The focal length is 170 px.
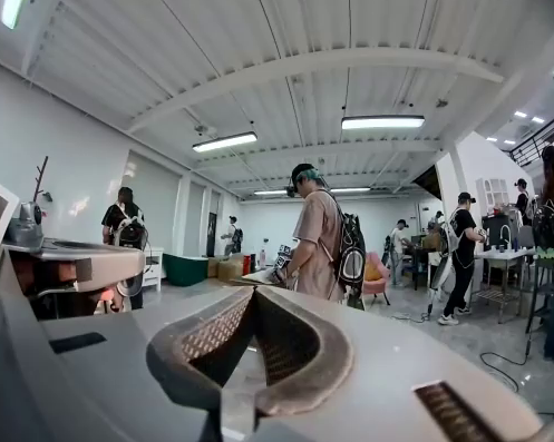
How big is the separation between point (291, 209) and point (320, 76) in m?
3.264

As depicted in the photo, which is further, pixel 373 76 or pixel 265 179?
pixel 265 179

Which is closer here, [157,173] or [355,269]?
[355,269]

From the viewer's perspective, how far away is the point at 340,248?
92.1 cm

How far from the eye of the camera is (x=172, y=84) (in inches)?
54.54

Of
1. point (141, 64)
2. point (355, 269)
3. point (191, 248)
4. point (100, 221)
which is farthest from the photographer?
point (191, 248)

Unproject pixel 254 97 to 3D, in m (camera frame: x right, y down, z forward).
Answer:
(-0.253, -1.582, 1.792)

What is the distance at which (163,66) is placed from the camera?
3.647 ft

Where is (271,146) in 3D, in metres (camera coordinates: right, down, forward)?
(-0.088, -1.446, 3.044)

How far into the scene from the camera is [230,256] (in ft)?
13.600

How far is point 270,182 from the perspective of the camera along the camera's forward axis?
177.19 inches

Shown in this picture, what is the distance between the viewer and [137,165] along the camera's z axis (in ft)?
7.857

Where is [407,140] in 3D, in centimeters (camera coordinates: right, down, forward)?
(244.0, -138.7, 249.9)

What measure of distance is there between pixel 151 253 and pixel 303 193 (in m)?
2.580

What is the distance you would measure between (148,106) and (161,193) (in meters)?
1.855

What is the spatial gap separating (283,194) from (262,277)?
11.235 feet

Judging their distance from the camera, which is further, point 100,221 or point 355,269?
point 100,221

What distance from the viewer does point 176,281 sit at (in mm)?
2846

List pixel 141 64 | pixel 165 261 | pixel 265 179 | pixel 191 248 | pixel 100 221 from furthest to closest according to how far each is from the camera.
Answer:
pixel 265 179
pixel 191 248
pixel 165 261
pixel 100 221
pixel 141 64

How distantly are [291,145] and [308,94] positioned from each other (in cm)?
127.3

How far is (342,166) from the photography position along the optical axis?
3.752m

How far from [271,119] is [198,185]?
279.2 centimetres

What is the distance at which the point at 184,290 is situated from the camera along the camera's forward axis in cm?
271.8
